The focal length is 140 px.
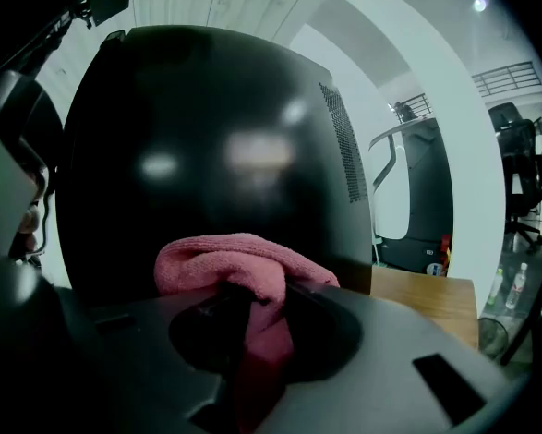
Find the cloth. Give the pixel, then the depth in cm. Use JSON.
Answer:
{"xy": [238, 264], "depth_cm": 9.0}

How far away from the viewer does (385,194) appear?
3.060 ft

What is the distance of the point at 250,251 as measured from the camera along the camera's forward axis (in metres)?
0.097

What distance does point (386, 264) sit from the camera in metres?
0.961

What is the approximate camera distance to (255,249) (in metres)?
0.097

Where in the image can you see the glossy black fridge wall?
(211, 143)
